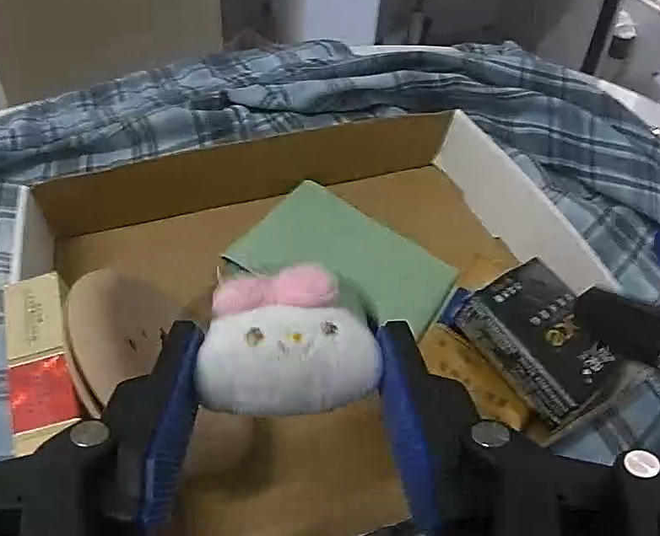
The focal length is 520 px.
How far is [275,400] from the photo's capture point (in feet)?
0.363

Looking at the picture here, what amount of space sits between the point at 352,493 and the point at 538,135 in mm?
261

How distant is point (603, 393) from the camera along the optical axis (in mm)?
173

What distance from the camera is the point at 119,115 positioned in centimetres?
30.5

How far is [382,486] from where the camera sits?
0.185 metres

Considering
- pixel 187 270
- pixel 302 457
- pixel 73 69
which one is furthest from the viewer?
pixel 73 69

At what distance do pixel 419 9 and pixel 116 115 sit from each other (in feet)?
5.900

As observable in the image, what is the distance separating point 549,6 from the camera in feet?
5.904

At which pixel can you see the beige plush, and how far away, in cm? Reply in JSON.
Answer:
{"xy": [112, 329], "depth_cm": 14.4}

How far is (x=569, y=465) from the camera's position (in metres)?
0.077

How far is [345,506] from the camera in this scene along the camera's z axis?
176 millimetres

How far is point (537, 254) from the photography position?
0.249 m

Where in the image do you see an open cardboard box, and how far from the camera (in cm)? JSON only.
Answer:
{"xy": [243, 168], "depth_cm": 25.7}

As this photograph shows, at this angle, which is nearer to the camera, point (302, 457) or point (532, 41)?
point (302, 457)

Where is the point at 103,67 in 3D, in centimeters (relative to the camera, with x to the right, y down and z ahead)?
(-49.2, -42.8, 99.0)

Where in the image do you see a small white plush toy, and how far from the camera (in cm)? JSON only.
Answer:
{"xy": [285, 362], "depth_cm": 11.1}

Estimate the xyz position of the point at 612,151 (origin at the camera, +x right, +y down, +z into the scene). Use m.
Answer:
(0.187, -0.071, 0.299)

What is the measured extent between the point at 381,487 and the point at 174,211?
168mm

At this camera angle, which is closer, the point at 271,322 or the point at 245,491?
the point at 271,322
